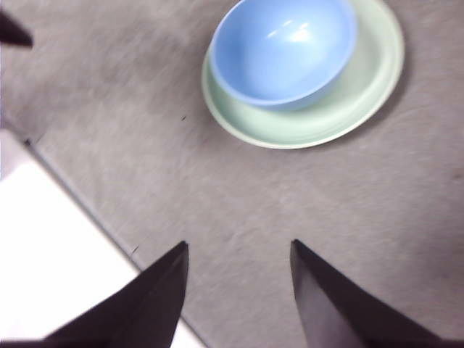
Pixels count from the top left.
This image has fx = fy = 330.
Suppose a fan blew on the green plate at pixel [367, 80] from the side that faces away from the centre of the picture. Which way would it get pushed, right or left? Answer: left
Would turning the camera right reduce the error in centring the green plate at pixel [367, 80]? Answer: yes
